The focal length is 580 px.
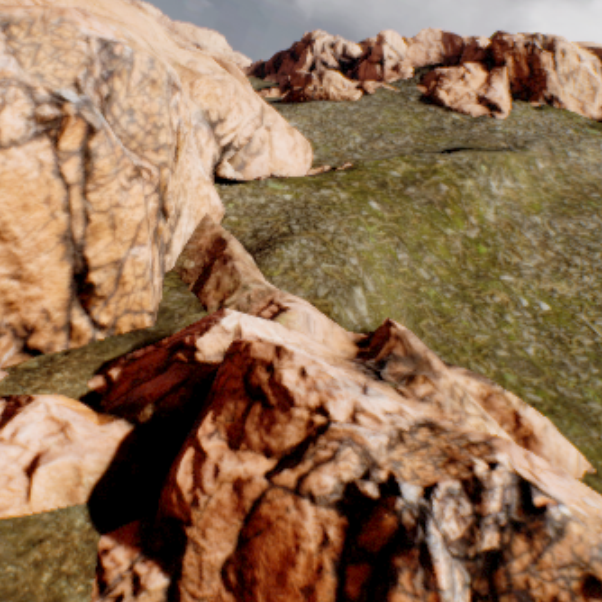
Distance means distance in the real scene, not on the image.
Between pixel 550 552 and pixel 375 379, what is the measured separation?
474 inches

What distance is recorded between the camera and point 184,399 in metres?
23.0

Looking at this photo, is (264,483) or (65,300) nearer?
(264,483)

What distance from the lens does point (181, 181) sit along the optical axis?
3476 cm

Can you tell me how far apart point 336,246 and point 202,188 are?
10.0m

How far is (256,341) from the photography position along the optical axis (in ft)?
71.3

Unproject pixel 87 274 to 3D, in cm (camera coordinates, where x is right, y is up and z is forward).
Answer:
(-1012, 132, 2638)

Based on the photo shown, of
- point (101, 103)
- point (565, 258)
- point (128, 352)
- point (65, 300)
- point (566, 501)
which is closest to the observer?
point (566, 501)

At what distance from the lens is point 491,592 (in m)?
16.9

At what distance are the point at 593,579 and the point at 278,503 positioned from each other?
26.6 ft

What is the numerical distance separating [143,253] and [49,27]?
11.5m

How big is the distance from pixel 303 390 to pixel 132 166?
1353cm

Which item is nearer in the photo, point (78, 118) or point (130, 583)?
point (130, 583)

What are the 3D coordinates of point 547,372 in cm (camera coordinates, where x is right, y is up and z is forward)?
(1485, -397, 3821)

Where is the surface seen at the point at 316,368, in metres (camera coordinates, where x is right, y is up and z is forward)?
(0.41, -2.16, 20.58)

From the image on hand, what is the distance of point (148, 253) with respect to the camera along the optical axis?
29.1 m

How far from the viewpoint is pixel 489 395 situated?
1187 inches

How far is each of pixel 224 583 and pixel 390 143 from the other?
63964mm

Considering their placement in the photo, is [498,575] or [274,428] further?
[274,428]

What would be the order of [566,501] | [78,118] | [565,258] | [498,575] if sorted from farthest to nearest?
[565,258] > [78,118] > [566,501] > [498,575]

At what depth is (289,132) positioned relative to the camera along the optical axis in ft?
172

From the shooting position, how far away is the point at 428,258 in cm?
4523

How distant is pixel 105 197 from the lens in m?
25.2
